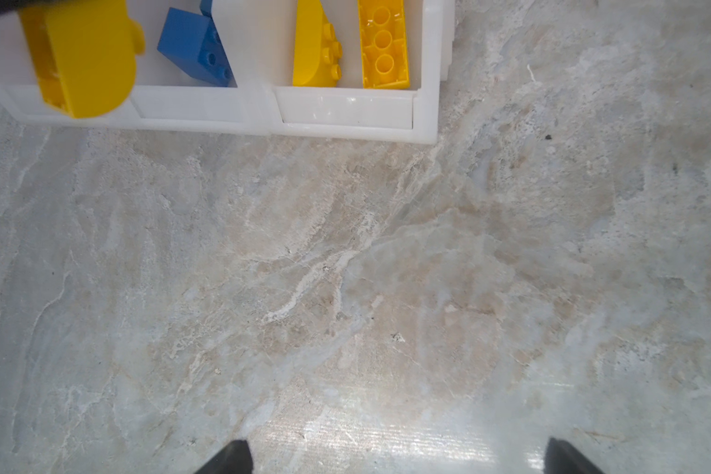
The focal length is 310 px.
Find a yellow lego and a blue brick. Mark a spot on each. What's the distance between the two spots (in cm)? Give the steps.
Yellow lego: at (317, 49), depth ≈ 21.1 cm
Blue brick: at (190, 45), depth ≈ 23.1 cm
Difference in the image plane ≈ 10.0 cm
Depth difference = 23.1 - 21.1 = 2.0 cm
Distance = √(difference in the image plane² + depth difference²) = √(10.0² + 2.0²) = 10.2 cm
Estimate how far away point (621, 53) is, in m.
0.207
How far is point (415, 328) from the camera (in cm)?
22.7
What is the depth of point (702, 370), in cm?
19.2
